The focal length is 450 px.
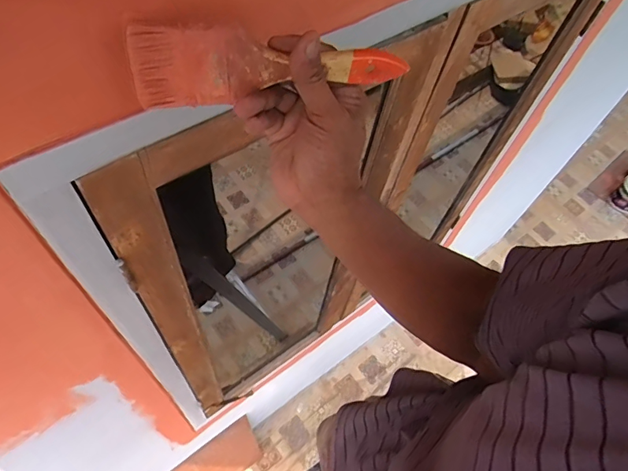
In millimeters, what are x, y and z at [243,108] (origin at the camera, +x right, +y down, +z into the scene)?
(-52, -93, 322)

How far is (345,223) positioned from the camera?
0.372 meters

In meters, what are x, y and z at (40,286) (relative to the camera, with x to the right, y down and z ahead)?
(-0.286, 0.053, 0.463)

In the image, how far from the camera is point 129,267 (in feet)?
1.754

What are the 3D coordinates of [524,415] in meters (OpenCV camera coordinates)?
(0.124, 0.106, 0.274)

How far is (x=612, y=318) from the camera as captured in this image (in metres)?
0.265

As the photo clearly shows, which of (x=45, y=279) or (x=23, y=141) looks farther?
(x=45, y=279)

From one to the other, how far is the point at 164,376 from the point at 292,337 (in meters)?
1.542

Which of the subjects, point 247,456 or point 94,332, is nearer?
point 94,332

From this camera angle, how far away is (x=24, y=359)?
547mm

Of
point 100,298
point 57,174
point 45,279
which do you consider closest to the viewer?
point 57,174

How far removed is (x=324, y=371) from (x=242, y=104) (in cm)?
211.7

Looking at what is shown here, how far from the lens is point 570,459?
23.3 centimetres

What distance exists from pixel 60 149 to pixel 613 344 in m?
0.405

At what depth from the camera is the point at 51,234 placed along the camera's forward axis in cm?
41.9

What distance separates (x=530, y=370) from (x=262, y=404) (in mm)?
2000

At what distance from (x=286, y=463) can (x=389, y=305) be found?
1.876 m

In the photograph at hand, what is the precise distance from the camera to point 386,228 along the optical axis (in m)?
0.393

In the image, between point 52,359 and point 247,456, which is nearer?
point 52,359

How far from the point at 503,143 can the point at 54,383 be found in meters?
1.191

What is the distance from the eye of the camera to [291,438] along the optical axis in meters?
2.062

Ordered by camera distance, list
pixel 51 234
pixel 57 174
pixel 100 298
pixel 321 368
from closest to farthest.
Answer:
1. pixel 57 174
2. pixel 51 234
3. pixel 100 298
4. pixel 321 368

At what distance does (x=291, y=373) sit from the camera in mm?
2233
